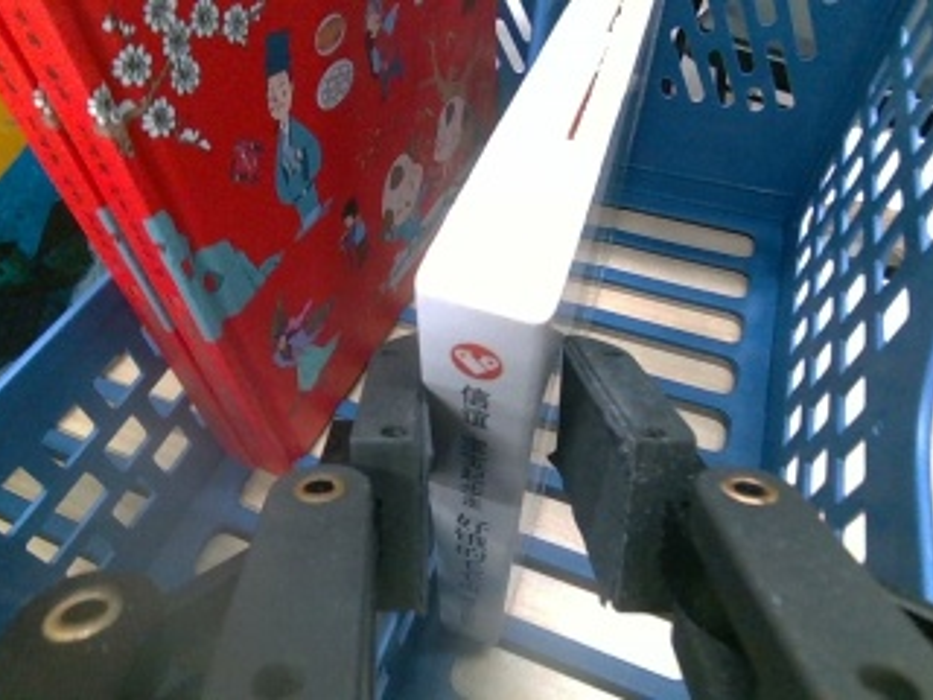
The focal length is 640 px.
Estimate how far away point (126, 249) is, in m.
0.133
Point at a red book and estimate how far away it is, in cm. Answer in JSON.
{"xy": [275, 123], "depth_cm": 14.6}
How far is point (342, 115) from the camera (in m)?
0.169
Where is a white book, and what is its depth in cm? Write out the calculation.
Location: (494, 269)
Opposite edges: (415, 282), (556, 318)
Span in the image = √((556 - 415)² + (318 - 282)²) = 146 px
True span ≈ 1.6 cm
Distance = focal length × true span / span in the image = 640 × 1.6 / 146 = 7.0 cm
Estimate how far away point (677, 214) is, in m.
0.274
